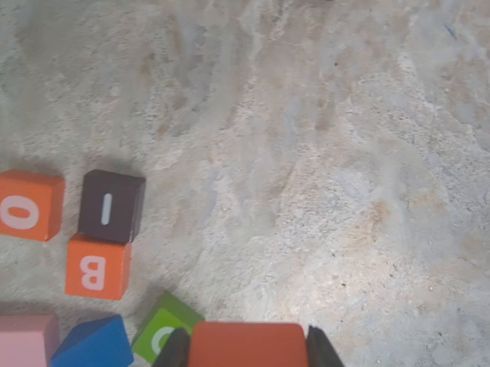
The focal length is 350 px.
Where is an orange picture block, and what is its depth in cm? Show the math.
Location: (96, 259)
Endpoints: (66, 263), (129, 270)
Size in the image = sqrt((129 - 66)**2 + (270 - 263)**2) = 63 px
Real size ~ 3.2 cm
Distance = focal length * real size / size in the image = 350 * 3.2 / 63 = 17.8 cm
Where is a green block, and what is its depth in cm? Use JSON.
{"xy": [173, 314], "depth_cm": 18.9}
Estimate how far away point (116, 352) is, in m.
0.193
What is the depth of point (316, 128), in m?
0.189
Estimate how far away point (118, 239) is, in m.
0.180
